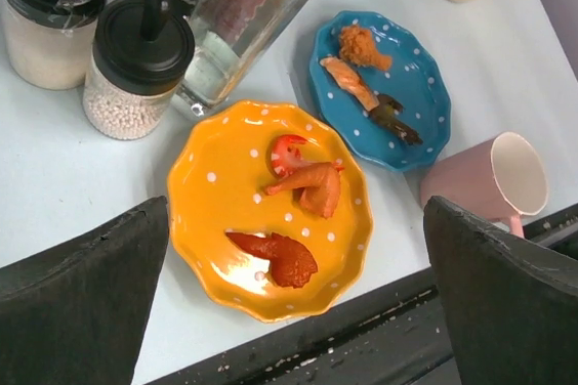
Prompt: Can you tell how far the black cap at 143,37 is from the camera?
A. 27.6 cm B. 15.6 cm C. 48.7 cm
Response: A

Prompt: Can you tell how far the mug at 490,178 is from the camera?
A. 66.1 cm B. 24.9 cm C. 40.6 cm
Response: C

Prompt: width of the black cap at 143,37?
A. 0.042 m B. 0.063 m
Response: B

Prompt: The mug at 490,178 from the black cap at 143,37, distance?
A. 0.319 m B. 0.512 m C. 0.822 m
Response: A

